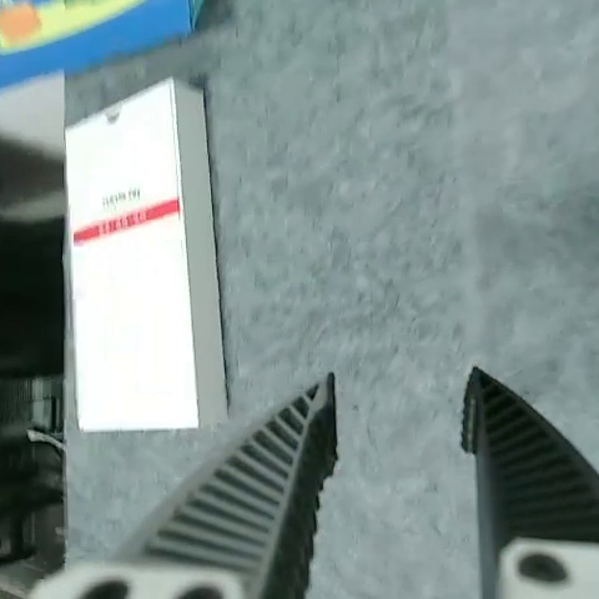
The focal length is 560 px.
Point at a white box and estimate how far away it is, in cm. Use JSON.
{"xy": [140, 262], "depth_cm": 29.8}
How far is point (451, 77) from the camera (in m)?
0.239
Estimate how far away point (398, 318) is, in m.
0.248
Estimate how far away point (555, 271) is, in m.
0.215
